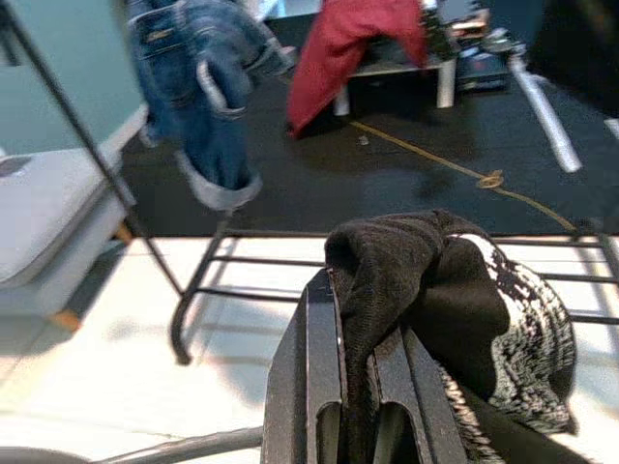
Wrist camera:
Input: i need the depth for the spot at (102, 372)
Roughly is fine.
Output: 101 cm.
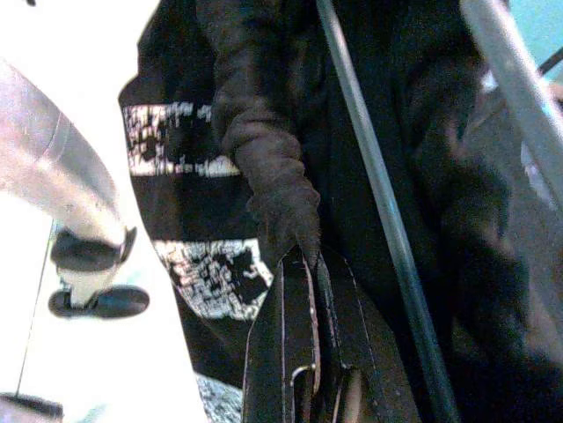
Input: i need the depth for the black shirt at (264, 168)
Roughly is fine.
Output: 11 cm.
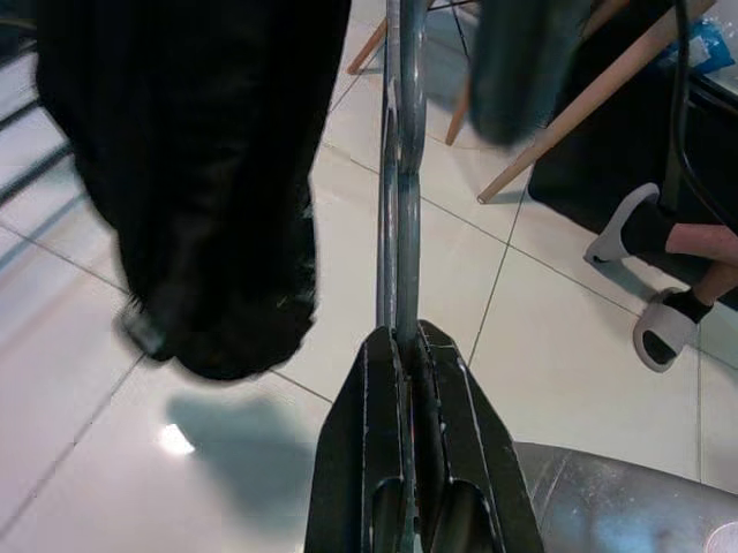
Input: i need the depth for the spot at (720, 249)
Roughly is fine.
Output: 92 cm.
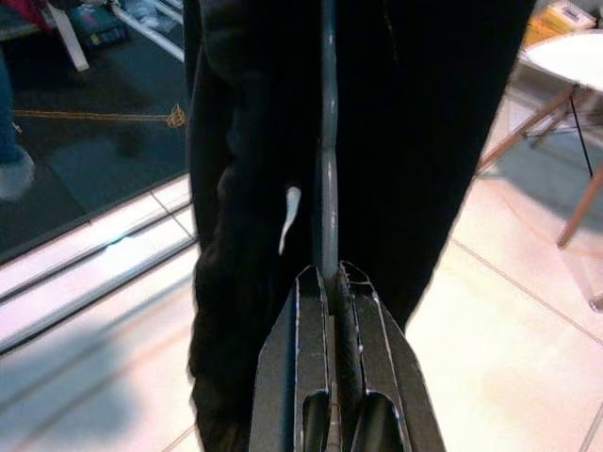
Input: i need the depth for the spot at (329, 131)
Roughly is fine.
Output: 10 cm.
